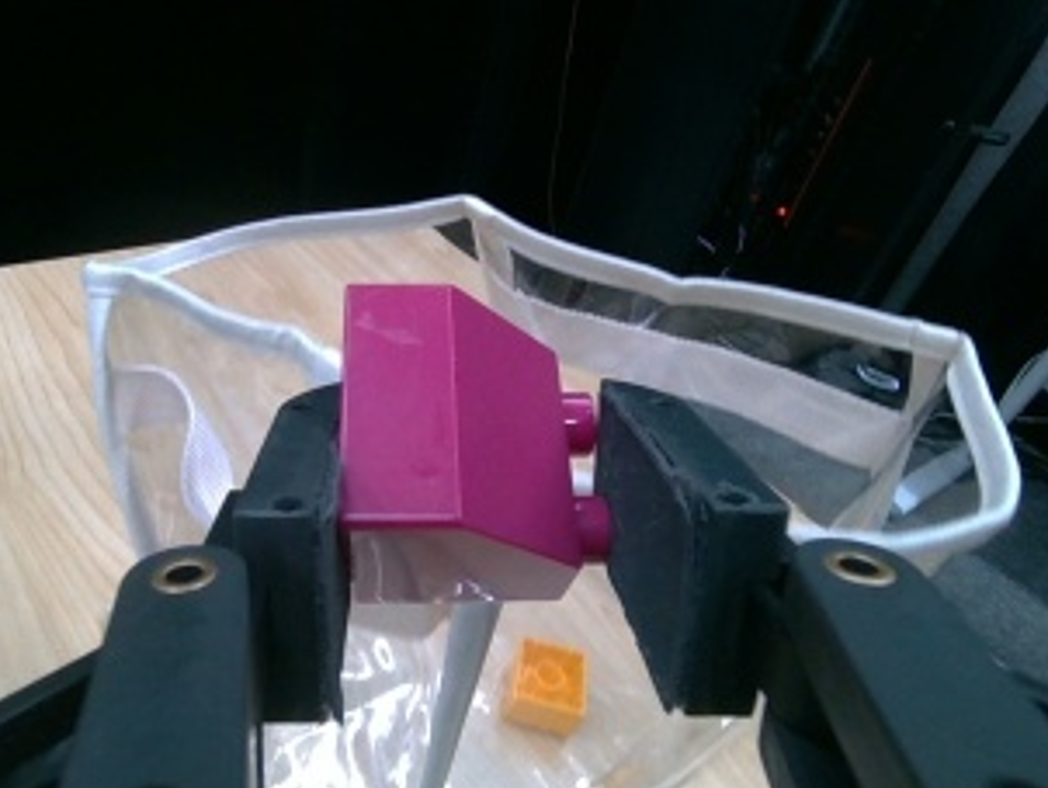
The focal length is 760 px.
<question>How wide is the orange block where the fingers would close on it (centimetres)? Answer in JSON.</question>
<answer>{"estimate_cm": 3.5}</answer>
